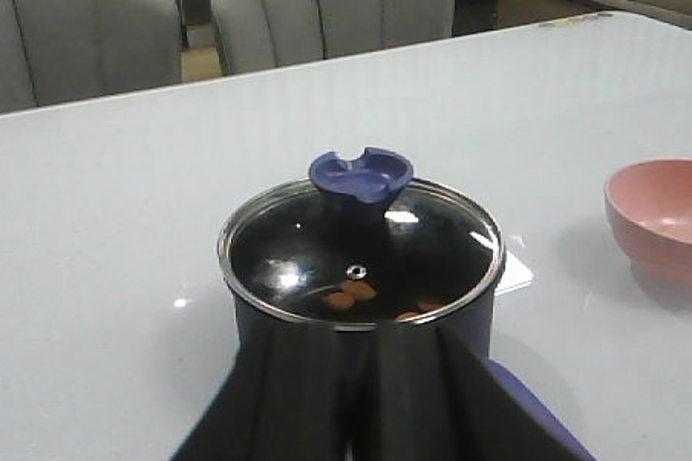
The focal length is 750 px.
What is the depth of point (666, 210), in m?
0.614
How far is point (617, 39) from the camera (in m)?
1.086
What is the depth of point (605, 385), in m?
0.476
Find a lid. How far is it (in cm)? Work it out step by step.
Location: (354, 248)
Edges: (219, 256), (493, 224)
Apparent span = √((493 - 219)² + (256 - 224)²) = 276 px
True span ≈ 17.0 cm
Depth = focal length × true span / apparent span = 750 × 17.0 / 276 = 46.2 cm
